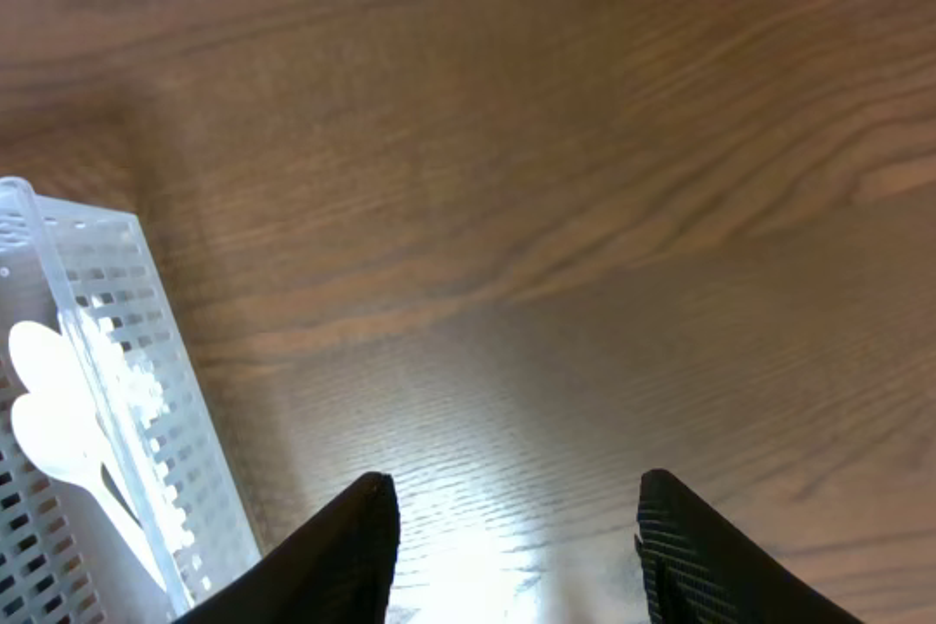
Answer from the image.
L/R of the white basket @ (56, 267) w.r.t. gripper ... Left
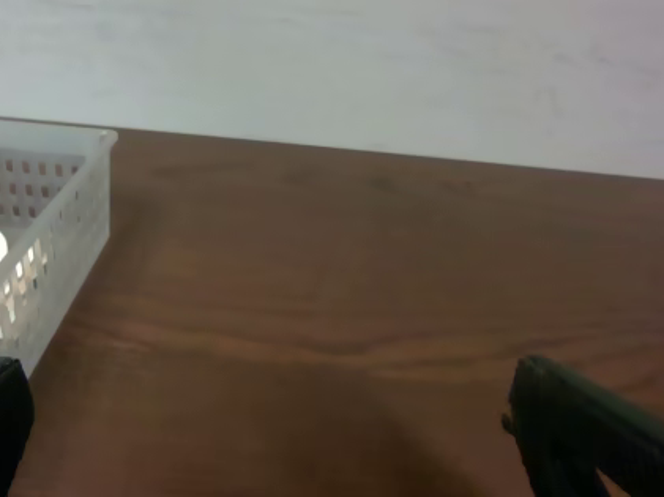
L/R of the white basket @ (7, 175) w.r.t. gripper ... Left
